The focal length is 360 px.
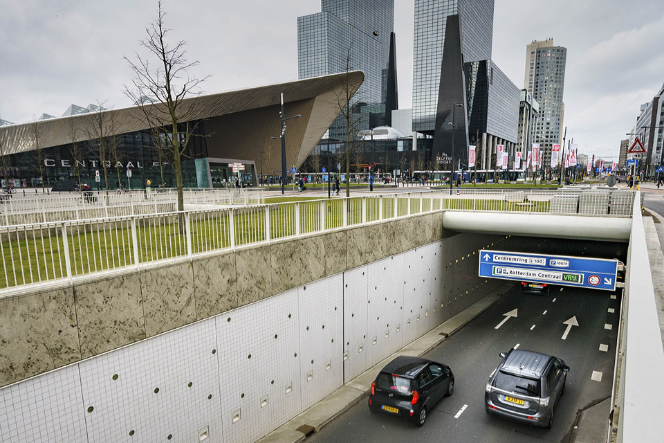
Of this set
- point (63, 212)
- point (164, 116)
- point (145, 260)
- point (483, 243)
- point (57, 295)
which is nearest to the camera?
point (57, 295)

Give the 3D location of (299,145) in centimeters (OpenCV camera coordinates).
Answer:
(-592, -1407, 6675)

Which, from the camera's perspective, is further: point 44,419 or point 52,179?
point 52,179

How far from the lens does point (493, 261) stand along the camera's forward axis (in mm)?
16453

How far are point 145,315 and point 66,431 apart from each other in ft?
7.28

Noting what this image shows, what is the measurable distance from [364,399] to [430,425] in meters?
2.42

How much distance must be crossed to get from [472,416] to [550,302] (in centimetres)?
1505

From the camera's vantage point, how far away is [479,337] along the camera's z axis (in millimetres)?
17953

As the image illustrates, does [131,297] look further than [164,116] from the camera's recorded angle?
No

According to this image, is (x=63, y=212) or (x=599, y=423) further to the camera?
(x=63, y=212)

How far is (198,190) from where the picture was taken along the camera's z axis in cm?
2512

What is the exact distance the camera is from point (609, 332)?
706 inches

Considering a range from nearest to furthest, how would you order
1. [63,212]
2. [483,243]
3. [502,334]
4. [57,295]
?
1. [57,295]
2. [63,212]
3. [502,334]
4. [483,243]

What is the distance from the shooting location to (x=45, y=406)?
6082 mm

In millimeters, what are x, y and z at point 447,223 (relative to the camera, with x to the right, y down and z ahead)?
(5977, 89, 18703)

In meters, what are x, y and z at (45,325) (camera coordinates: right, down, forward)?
(-4.68, 1.70, 5.93)

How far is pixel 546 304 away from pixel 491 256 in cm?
946

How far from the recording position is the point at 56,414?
20.4 ft

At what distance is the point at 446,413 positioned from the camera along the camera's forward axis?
463 inches

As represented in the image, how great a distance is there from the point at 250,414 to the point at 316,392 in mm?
2885

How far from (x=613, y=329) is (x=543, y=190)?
25.9 feet

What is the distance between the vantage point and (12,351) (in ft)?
18.4

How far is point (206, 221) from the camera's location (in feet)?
29.9
